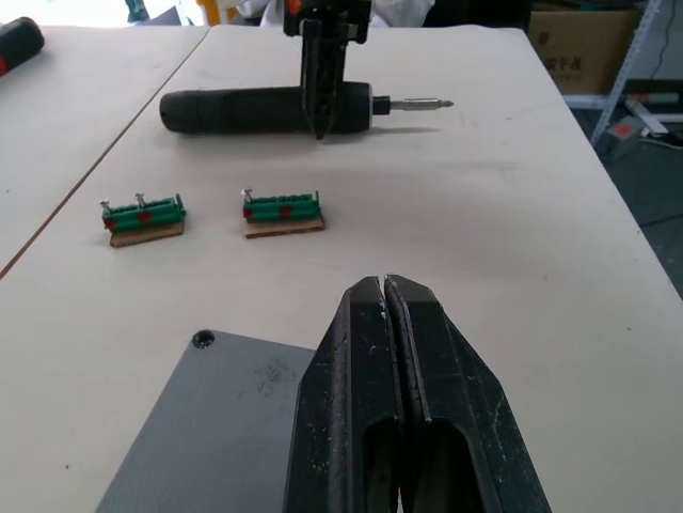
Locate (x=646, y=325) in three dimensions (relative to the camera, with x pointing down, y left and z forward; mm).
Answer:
(37, -159, 217)

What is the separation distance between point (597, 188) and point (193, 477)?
313 millimetres

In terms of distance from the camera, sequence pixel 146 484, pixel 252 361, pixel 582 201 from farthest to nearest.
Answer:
1. pixel 582 201
2. pixel 252 361
3. pixel 146 484

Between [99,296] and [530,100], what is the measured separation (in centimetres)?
39.4

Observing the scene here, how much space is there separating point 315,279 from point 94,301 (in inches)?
4.87

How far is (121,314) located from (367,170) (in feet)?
0.62

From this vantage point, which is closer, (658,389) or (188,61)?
(658,389)

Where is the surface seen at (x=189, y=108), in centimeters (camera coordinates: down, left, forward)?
(-11.5, 12.0, 33.0)

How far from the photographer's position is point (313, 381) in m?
0.07

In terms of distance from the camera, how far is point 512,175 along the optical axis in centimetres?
31.2

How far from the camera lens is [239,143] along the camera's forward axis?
0.34m

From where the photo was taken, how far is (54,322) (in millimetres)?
223

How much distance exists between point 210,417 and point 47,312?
0.518ft

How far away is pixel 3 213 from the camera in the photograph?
0.949 feet

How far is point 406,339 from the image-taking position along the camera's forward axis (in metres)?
0.07

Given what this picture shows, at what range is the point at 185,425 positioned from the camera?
12.6 cm

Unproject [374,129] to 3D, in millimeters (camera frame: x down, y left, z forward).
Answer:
(-104, -27, 351)

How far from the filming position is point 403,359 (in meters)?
0.07

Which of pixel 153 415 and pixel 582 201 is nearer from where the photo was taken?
pixel 153 415

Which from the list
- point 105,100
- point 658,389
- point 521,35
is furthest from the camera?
point 521,35

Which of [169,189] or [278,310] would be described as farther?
[169,189]

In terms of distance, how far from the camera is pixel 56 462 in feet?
0.56

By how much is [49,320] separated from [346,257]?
16.6 centimetres
